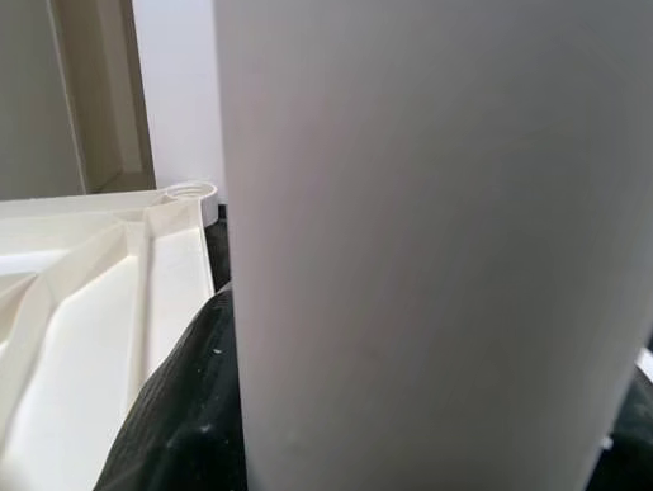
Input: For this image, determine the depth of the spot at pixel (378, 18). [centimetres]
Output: Roughly 4.1 cm from the viewpoint.
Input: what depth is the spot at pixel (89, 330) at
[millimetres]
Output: It's about 368 mm away.
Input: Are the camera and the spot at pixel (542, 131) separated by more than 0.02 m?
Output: Yes.
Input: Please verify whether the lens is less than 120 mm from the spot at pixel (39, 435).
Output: No.
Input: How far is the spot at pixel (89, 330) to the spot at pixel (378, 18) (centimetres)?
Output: It's about 37.9 cm.
